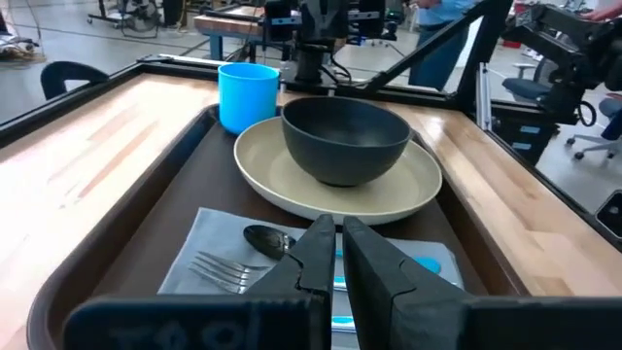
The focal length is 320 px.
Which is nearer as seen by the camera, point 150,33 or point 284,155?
point 284,155

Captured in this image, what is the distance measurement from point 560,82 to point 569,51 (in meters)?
0.070

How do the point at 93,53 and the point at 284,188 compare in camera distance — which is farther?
the point at 93,53

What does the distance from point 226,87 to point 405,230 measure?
30.3 cm

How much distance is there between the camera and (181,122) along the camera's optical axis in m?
0.487

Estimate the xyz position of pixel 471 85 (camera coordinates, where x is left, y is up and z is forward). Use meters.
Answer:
(-0.352, 0.206, 0.694)

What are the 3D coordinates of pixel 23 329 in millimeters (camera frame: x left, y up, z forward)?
(186, -97, 201)

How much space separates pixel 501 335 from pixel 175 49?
4.239m

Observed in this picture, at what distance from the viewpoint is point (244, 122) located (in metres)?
0.462

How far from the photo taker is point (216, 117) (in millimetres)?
508

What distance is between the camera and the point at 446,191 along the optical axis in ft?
1.234

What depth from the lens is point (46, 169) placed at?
0.343m

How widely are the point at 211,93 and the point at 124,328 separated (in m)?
0.632

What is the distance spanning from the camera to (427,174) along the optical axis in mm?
382

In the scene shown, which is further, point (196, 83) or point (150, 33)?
point (150, 33)

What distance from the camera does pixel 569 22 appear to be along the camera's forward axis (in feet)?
2.313

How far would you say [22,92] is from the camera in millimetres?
2396
